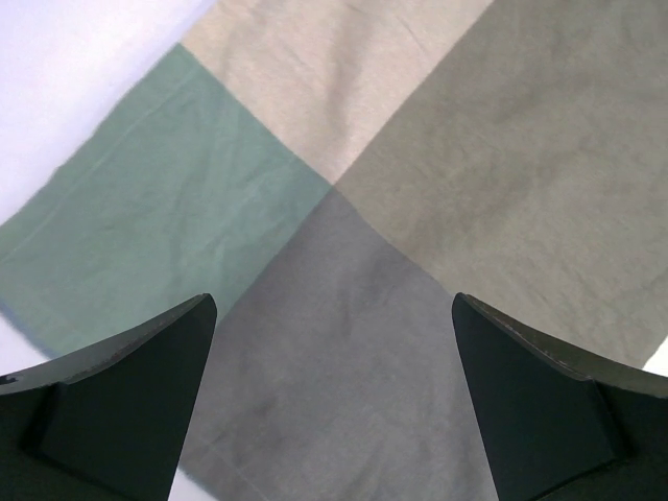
How far away from the viewer does the point at 105,451 sit? (in centimetres) Reply in plain English. That's 8.1 centimeters.
What's the camera depth reading for the point at 360,69? (in centimetres) Reply in plain English. That's 29.2 centimeters.
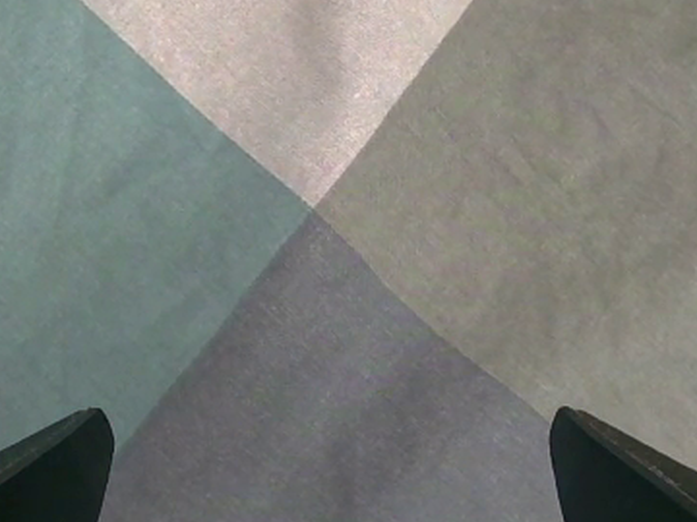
How far away from the viewer does the point at 680,231 sit? (in centimetres) Reply in plain English. That's 25.1 centimeters.
What's the camera depth reading for the point at 666,513? (in centimetres) Reply in plain English. That's 9.7 centimeters.
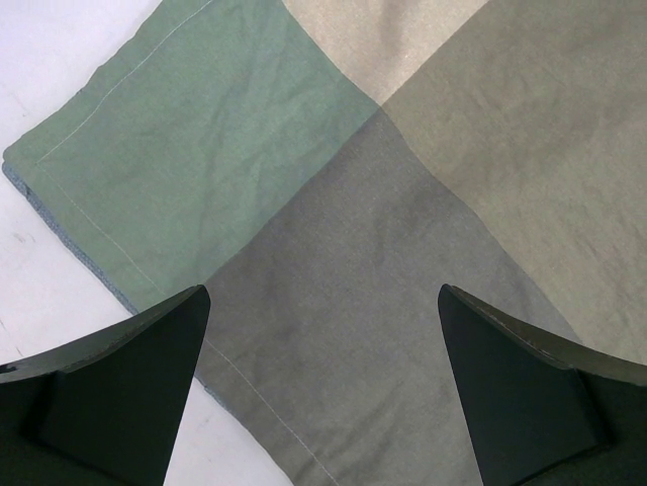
How far away from the viewer does the point at 213,46 sit? (in centimetres) Reply in plain English. That's 26.6 centimeters.
What's the camera depth reading for the point at 265,378? (in centimetres) Reply in plain English. That's 27.4 centimeters.
